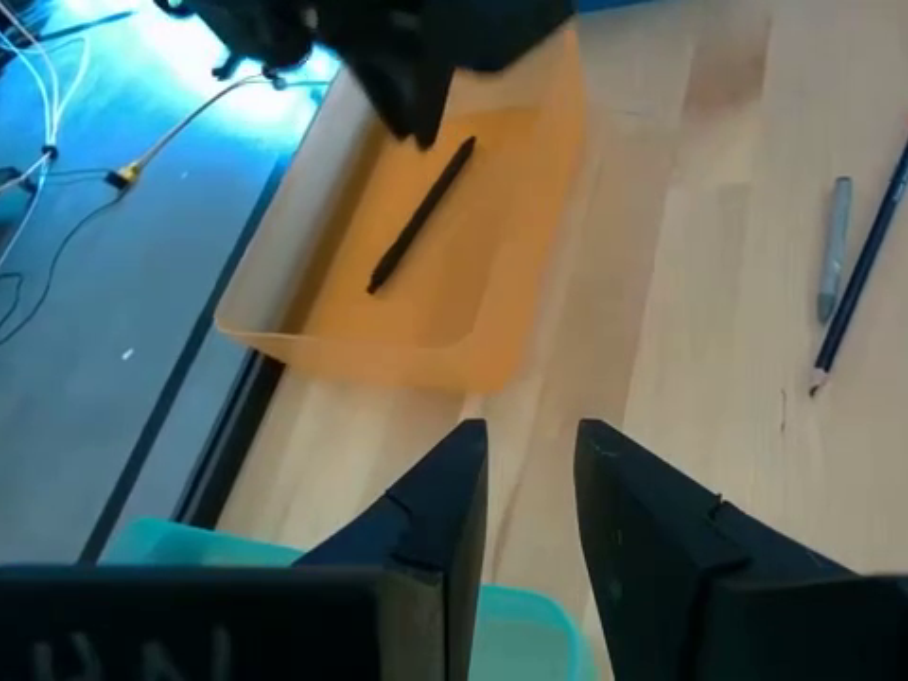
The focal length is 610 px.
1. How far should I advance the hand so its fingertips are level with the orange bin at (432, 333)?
10.9 in
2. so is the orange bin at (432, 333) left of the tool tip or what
yes
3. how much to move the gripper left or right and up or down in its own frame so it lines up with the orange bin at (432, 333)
left 1.6 in, down 2.8 in
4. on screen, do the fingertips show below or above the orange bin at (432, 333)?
below
